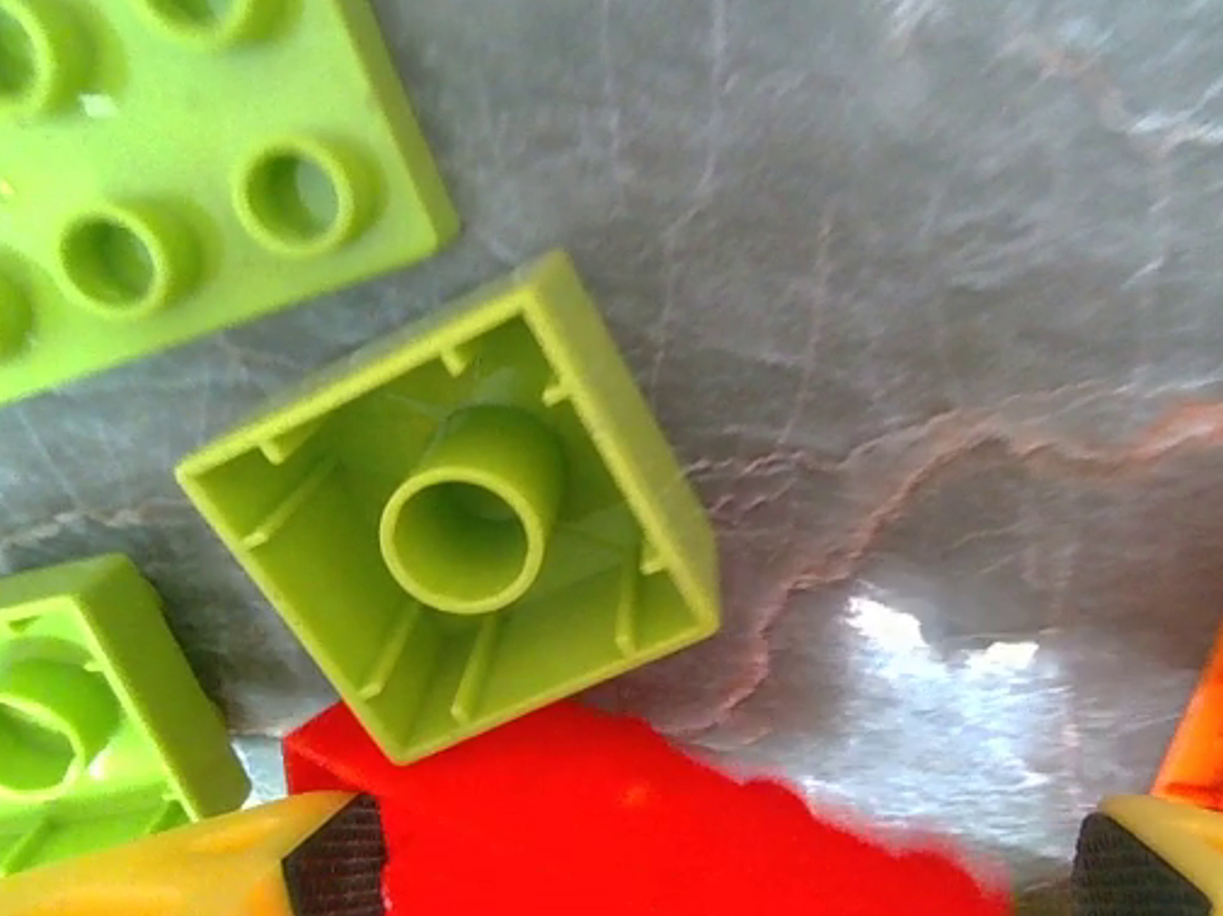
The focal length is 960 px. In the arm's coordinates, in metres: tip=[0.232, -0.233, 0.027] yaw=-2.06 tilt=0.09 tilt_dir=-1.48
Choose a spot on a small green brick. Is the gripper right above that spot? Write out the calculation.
Small green brick: pixel (192, 156)
Spot straight below the gripper: (724, 789)
Gap right in the image ≈ -0.041 m
Gap up in the image ≈ 0.064 m
Image right, in the arm's axes = (cos(yaw), sin(yaw)) = (cos(-2.06), sin(-2.06)) = (-0.470, -0.883)
Image up, in the arm's axes = (-sin(yaw), cos(yaw)) = (0.883, -0.470)
Move = gap right · image right + gap up · image up = -0.041 · (-0.470, -0.883) + 0.064 · (0.883, -0.470) = (0.076, 0.006) m
Target = tip + move = (0.232, -0.233) + (0.076, 0.006) = (0.308, -0.227) m
Length of the move = √(0.076² + 0.006²) = 0.076 m
Lined up (within 0.02 m)? 0.076 ≥ 0.02, so no
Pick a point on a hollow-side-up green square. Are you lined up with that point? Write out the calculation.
Hollow-side-up green square: pixel (468, 519)
Spot straight below the gripper: (724, 789)
Gap right in the image ≈ -0.023 m
Gap up in the image ≈ 0.032 m
Image right, in the arm's axes = (cos(yaw), sin(yaw)) = (cos(-2.06), sin(-2.06)) = (-0.470, -0.883)
Image up, in the arm's axes = (-sin(yaw), cos(yaw)) = (0.883, -0.470)
Move = gap right · image right + gap up · image up = -0.023 · (-0.470, -0.883) + 0.032 · (0.883, -0.470) = (0.039, 0.005) m
Target = tip + move = (0.232, -0.233) + (0.039, 0.005) = (0.271, -0.228) m
Length of the move = √(0.039² + 0.005²) = 0.039 m
Lined up (within 0.02 m)? 0.039 ≥ 0.02, so no
